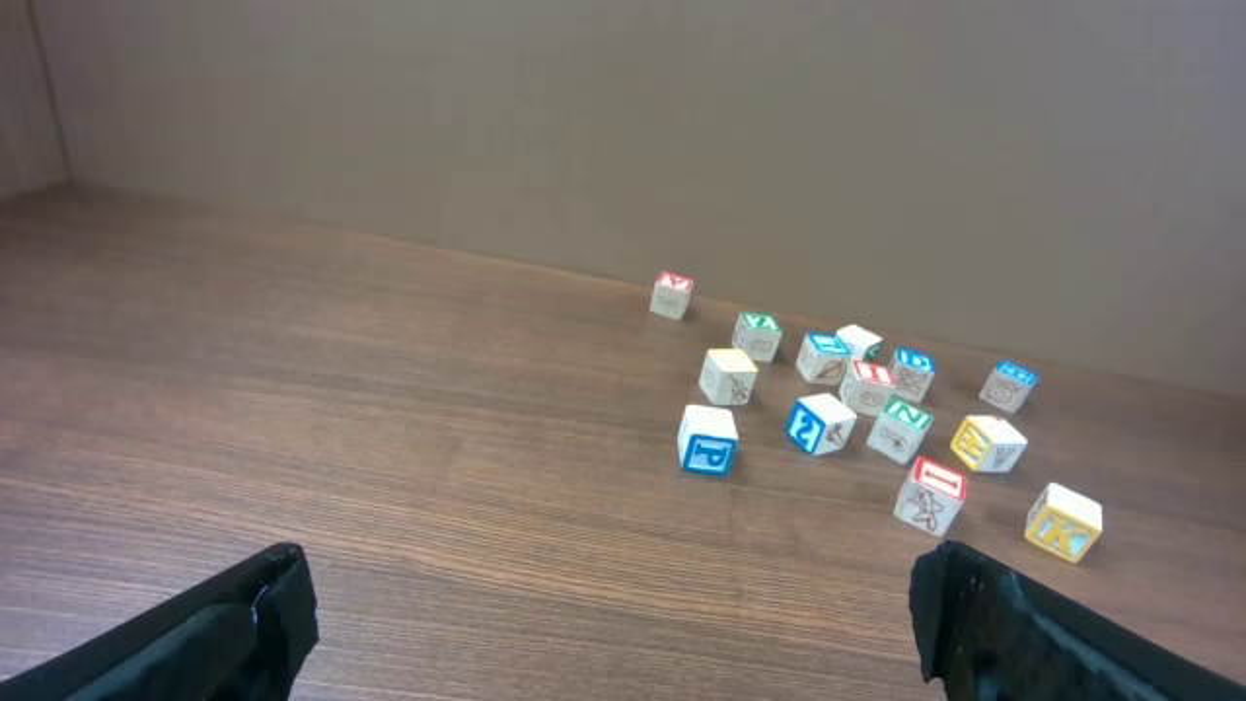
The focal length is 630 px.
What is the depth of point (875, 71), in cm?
52.9
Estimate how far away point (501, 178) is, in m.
0.593
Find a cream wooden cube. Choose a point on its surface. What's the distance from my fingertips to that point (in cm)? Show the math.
Where the fingertips would meet: pixel (619, 576), depth ≈ 9.5 cm
Cream wooden cube: pixel (729, 370), depth ≈ 45.2 cm
Ahead = object depth - fingertip depth = 45.2 - 9.5 = 35.7 cm
Right of the fingertips ≈ 7.4 cm
Down from the fingertips ≈ -2.1 cm
Distance = √(ahead² + right² + down²) = √(35.7² + 7.4² + (-2.1)²) = 36.5 cm
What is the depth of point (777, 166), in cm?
57.3
